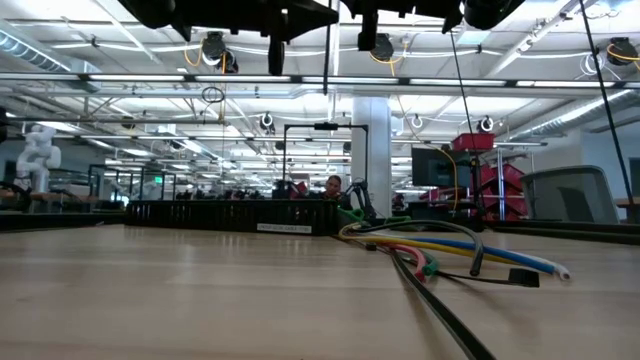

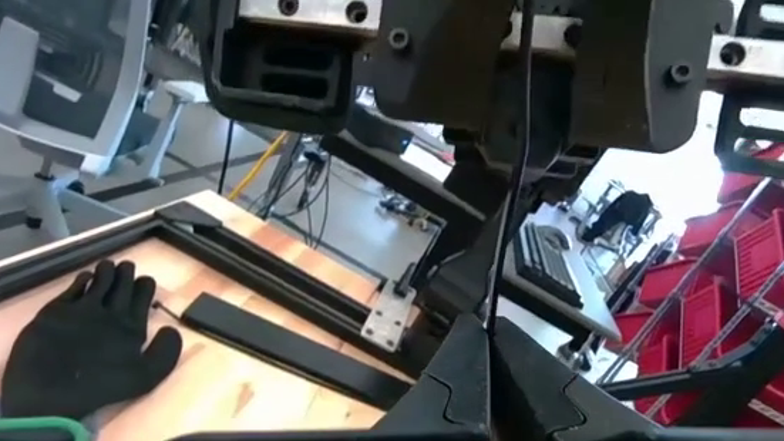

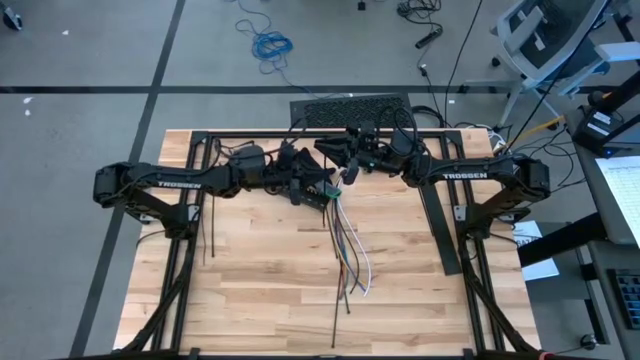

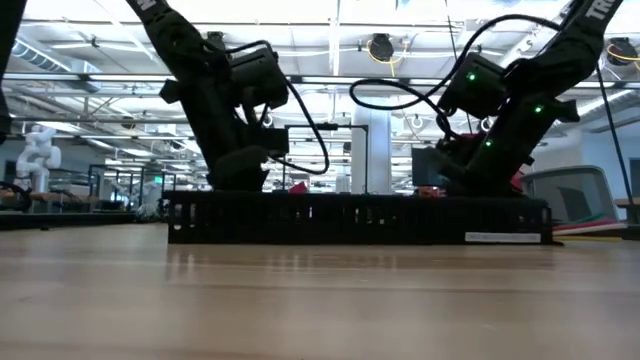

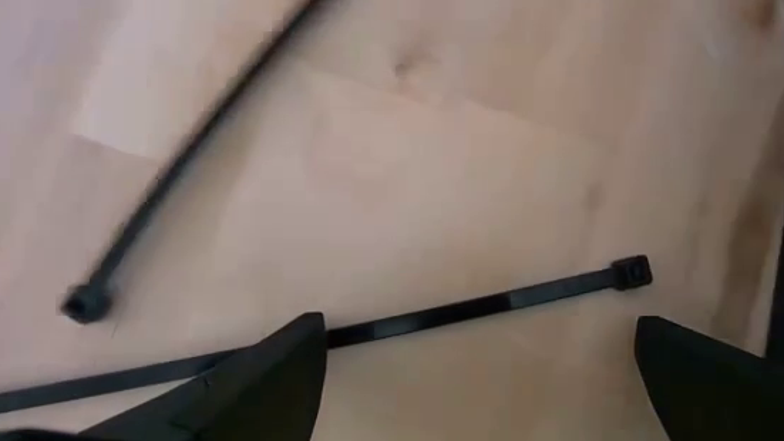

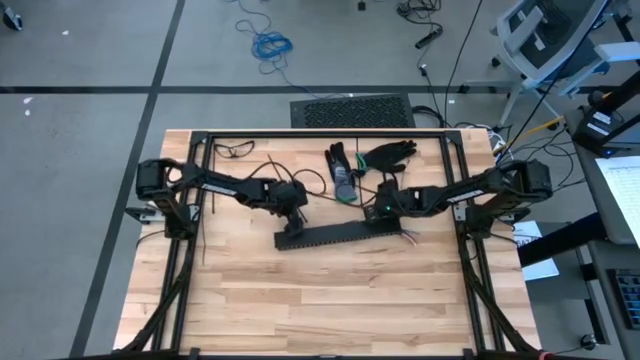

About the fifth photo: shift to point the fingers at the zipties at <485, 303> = 0.1 centimeters to the left, 0.7 centimeters up
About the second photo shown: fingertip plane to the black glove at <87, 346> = 23.2 centimeters
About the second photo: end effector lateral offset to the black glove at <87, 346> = 30.8 centimeters to the left
